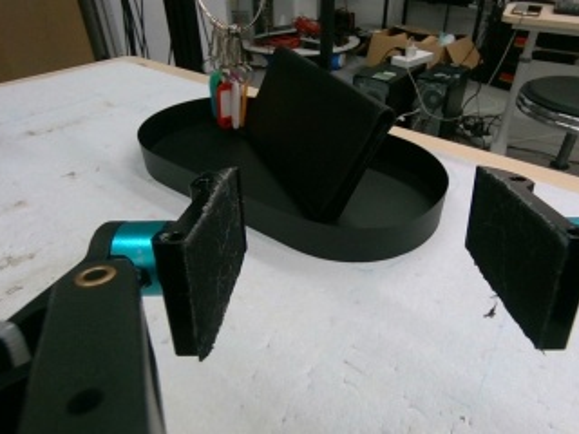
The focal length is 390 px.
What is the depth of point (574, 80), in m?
1.027
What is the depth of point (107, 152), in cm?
38.8
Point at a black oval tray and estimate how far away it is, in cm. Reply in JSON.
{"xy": [355, 239], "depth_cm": 25.6}
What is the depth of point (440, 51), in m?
2.252
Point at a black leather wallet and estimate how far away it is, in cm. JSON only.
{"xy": [319, 125], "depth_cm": 31.3}
